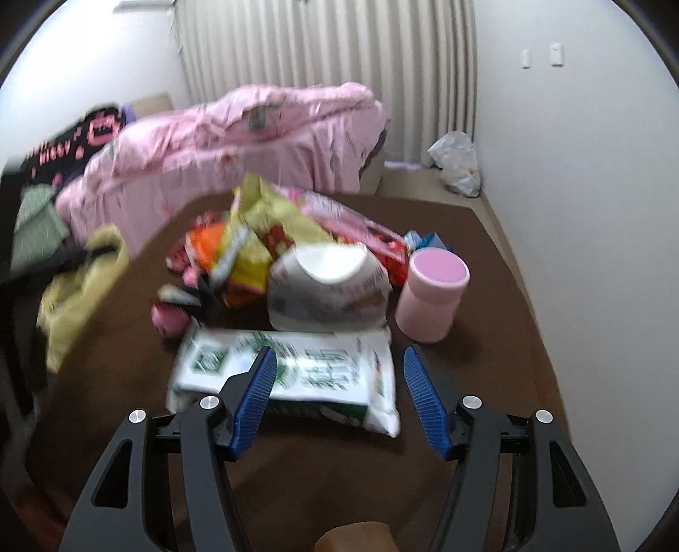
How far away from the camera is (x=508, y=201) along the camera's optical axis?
1093mm

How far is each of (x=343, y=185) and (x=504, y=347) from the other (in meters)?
0.549

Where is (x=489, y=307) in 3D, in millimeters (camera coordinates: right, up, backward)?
(161, -24, -250)

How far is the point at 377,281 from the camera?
0.185 meters

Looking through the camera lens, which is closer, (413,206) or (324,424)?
(324,424)

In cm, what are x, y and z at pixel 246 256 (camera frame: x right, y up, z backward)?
(-6.9, 2.2, -18.4)

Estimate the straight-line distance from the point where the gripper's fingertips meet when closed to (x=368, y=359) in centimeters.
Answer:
4.9

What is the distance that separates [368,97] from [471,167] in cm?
88.6

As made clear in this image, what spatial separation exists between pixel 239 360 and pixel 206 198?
41.6cm

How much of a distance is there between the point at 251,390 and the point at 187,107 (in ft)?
10.484

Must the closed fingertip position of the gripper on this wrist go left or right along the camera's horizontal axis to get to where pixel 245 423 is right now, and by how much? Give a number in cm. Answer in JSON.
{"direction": "left", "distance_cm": 3.1}

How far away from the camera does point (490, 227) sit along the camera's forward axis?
1.249 meters

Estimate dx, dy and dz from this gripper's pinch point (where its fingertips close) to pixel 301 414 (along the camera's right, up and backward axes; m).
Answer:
(-0.027, -0.051, -0.032)

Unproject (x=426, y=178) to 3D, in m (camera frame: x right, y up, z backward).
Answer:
(0.664, 0.824, -1.816)

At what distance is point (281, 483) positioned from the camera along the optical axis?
13.0cm

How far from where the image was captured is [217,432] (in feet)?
0.204

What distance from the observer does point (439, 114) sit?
1.682 m

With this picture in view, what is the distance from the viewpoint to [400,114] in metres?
1.793

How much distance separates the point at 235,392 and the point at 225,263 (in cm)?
11.9

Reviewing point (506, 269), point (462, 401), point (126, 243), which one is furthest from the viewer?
point (126, 243)

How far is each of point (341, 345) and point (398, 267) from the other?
0.101 metres

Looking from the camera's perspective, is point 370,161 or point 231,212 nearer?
point 231,212

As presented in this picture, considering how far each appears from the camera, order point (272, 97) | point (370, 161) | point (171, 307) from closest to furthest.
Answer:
point (171, 307) → point (272, 97) → point (370, 161)

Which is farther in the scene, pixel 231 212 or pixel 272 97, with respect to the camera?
pixel 272 97

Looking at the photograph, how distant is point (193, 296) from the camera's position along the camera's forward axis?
0.610 feet

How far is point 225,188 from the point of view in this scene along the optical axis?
21.92 inches

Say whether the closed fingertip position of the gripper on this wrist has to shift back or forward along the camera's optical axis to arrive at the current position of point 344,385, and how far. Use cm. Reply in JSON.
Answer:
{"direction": "forward", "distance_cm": 2.8}
